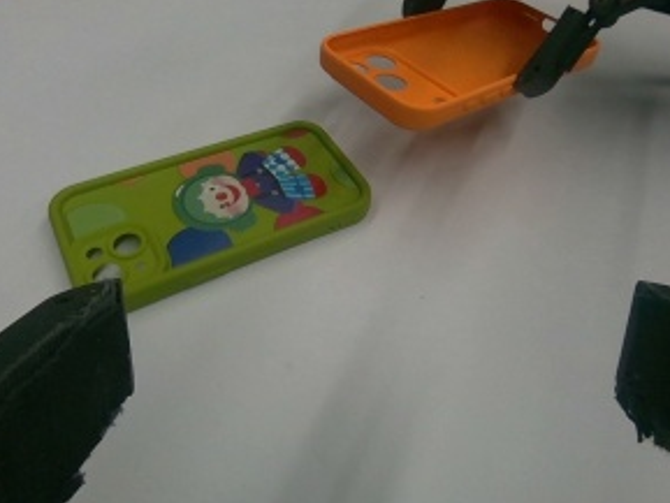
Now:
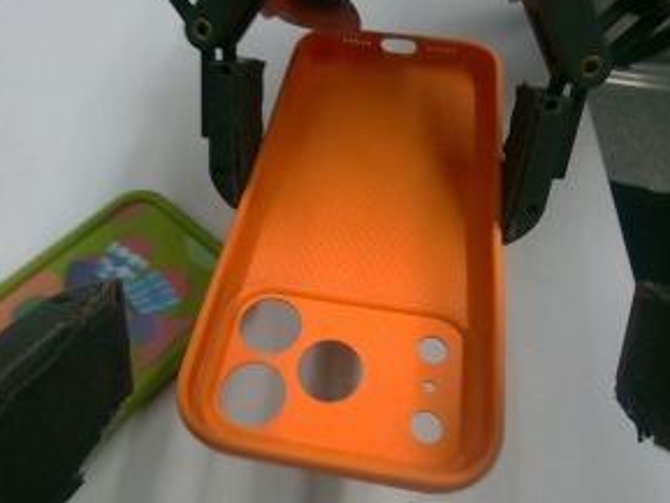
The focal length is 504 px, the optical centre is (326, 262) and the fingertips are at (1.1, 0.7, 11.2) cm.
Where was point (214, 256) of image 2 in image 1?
[348, 176]
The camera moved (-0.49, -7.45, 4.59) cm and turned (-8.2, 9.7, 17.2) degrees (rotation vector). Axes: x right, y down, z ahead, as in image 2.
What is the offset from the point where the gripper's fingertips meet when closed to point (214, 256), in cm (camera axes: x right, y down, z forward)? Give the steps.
Match in image 1: (348, 176)
Lens distortion: small
With the camera's turn undone = (348, 176) rotated by (8.2, -9.7, -17.2) degrees = (224, 109)
Parallax in y = 109 - 256 = -147 px
Pixels from centre = 109 - 262 = -153 px
Depth = (focal length * move down - pixels from centre * move ahead) / parallax = (504 * (-7.45) - (-153) * 4.59) / (-147) = (-3754.8 - (-702.27)) / (-147) = -3052.53 / (-147) = 20.8 cm
Right of the camera = (x - centre x) * depth / focal length = (214 - 326) * 20.8 / 504 = -4.6 cm
Down from the camera = (y - centre y) * depth / focal length = (256 - 262) * 20.8 / 504 = -0.2 cm
From the fingertips = (right, down, depth) - fingertips = (-4.6, -0.2, 20.8) - (1.1, 0.7, 11.2) = (-5.7, -0.9, 9.6) cm
If I closed now, would that point be between the fingertips? no
